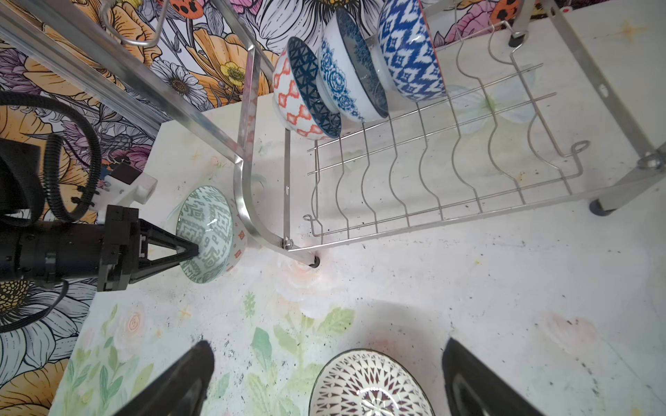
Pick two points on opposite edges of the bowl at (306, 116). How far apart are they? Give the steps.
Physical size ≈ 5.2 cm
Edges: (274, 104), (317, 86)
Size in pixels = sqrt((317 - 274)^2 + (104 - 86)^2) = 47 px
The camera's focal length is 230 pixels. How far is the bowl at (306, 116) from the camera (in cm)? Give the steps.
Depth = focal length * physical size / size in pixels = 230 * 5.2 / 47 = 25.4 cm
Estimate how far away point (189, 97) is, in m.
0.586
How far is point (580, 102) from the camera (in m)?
0.259
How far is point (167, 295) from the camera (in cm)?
43.4
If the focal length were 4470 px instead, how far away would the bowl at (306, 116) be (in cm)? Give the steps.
Depth = focal length * physical size / size in pixels = 4470 * 5.2 / 47 = 494.6 cm
